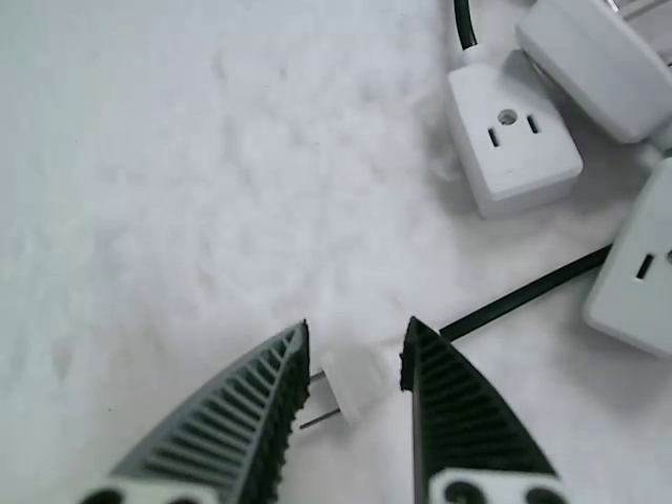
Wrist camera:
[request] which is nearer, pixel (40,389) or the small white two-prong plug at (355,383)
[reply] I'd say the small white two-prong plug at (355,383).
